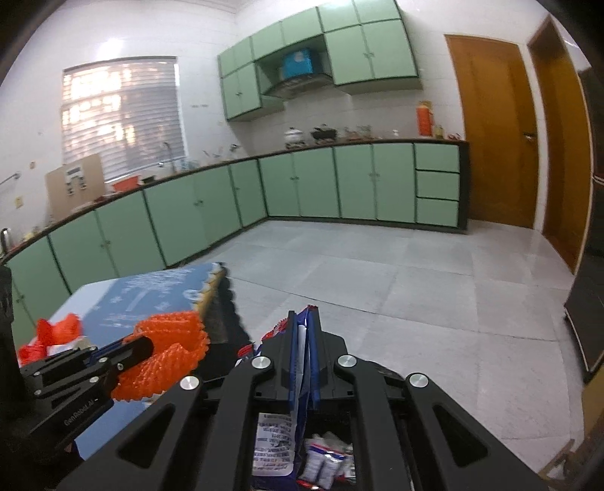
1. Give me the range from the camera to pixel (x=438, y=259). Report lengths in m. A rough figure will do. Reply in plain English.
The range from the camera to pixel (x=438, y=259) is 1.4 metres.
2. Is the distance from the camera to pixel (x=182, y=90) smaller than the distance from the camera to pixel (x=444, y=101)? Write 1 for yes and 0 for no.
0
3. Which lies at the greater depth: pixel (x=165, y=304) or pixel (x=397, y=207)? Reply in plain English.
Comparing pixel (x=397, y=207) and pixel (x=165, y=304), the more distant object is pixel (x=397, y=207).
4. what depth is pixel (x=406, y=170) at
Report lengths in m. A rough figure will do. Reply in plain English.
The depth at pixel (x=406, y=170) is 1.7 metres.
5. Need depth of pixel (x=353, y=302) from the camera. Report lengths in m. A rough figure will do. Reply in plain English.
Pixel (x=353, y=302) lies at roughly 1.1 metres from the camera.
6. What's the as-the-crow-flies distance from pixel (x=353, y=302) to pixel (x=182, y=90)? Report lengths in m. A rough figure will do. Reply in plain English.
Straight-line distance, pixel (x=353, y=302) to pixel (x=182, y=90): 2.9 metres.
